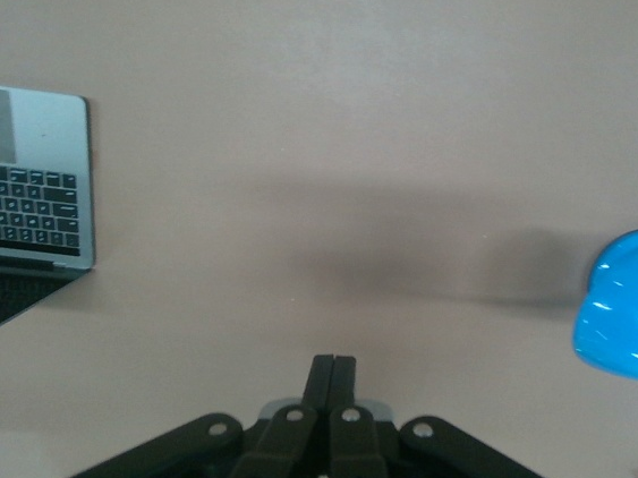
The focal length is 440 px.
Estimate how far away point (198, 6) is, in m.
0.477
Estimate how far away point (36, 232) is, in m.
0.534
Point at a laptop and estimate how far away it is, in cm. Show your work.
Location: (47, 196)
Edge pixels: (47, 93), (47, 296)
Size in pixels = 296 - 93 = 203 px
Actual size ≈ 22.9 cm
Distance = focal length * actual size / size in pixels = 440 * 22.9 / 203 = 49.6 cm
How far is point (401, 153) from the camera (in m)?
0.518
